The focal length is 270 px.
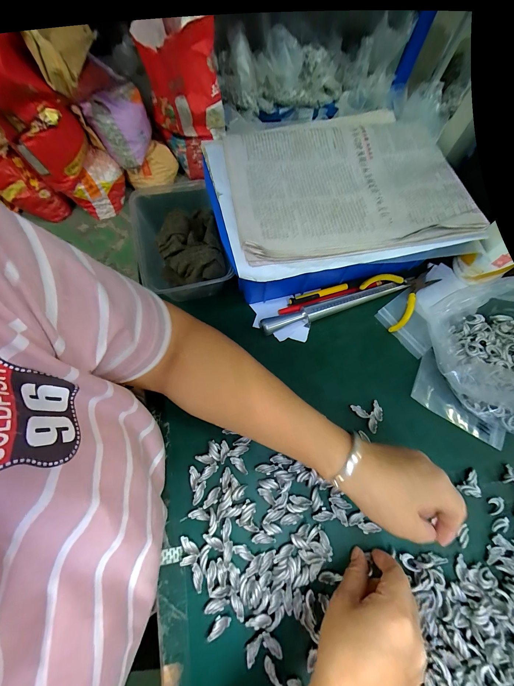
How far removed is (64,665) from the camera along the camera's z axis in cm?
15.8

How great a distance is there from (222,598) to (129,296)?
0.965 ft

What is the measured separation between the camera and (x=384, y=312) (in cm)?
37.3

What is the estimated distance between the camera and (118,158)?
192.1cm

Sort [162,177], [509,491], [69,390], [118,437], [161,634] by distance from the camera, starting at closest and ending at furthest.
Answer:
[69,390], [118,437], [161,634], [509,491], [162,177]

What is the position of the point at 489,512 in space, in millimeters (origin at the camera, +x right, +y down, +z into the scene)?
(260, 189, 298)

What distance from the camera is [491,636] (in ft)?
0.803

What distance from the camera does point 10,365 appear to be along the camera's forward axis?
0.142 metres

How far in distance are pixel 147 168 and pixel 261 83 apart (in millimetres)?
1016

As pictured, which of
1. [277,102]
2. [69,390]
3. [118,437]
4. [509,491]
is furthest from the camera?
[277,102]

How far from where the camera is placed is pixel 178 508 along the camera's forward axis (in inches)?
11.28

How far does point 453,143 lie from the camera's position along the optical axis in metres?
0.330

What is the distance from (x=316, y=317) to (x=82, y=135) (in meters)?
2.591

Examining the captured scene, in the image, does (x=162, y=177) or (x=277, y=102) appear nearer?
(x=277, y=102)

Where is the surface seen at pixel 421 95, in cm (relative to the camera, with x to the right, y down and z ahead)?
(75.0, -112.8, 121.4)

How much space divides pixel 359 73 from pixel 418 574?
5.820 ft

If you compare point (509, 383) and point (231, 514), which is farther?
point (509, 383)

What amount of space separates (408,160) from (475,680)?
20.87 inches

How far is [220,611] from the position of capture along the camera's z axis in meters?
0.257

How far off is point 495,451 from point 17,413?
456 mm

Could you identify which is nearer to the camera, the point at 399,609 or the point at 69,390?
the point at 69,390

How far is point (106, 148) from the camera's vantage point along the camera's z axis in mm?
1991

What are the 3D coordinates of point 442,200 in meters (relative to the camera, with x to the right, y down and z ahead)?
(0.213, -0.163, 0.307)
